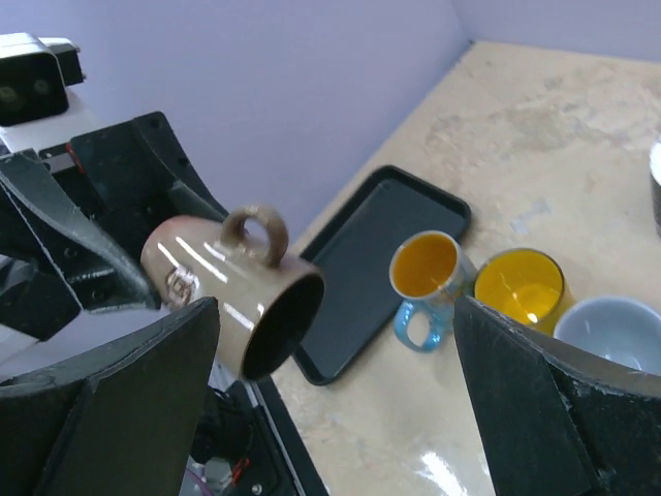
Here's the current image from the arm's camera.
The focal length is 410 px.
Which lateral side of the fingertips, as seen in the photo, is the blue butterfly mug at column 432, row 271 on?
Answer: Right
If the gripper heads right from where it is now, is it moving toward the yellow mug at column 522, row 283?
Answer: Yes
